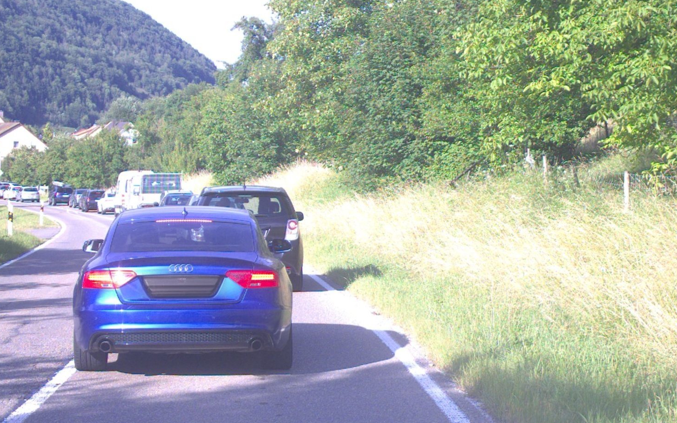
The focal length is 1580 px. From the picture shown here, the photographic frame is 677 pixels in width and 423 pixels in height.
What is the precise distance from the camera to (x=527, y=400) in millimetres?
10425

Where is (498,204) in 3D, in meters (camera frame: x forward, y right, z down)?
(36.28, 3.67, -0.15)

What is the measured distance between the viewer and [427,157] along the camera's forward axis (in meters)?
51.2

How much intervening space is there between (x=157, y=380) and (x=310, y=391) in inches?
52.3

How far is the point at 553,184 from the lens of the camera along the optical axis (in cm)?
3259

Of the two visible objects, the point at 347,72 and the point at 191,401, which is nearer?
the point at 191,401

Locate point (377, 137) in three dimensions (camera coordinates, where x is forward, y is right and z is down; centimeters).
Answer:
(5374, 130, -248)

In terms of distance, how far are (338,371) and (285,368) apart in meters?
0.80

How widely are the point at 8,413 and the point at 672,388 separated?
4.50 m

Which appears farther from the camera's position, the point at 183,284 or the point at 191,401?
the point at 183,284

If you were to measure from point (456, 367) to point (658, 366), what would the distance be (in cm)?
190

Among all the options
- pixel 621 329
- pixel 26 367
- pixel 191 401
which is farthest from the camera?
pixel 621 329

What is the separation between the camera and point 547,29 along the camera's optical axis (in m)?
26.5

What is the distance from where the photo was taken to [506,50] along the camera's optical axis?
88.4 ft

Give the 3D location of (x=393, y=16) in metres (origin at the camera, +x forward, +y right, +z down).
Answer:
(51.14, 1.78, -6.25)

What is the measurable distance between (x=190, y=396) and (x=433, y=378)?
2.21m

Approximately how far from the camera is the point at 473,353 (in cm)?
1388

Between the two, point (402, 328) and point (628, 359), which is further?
point (402, 328)

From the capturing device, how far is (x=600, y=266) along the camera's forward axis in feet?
59.9

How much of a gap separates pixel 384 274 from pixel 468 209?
991cm

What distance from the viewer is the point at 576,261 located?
63.2 ft

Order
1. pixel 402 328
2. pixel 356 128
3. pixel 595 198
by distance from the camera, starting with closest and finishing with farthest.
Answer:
pixel 402 328 < pixel 595 198 < pixel 356 128

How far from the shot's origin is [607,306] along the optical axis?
590 inches
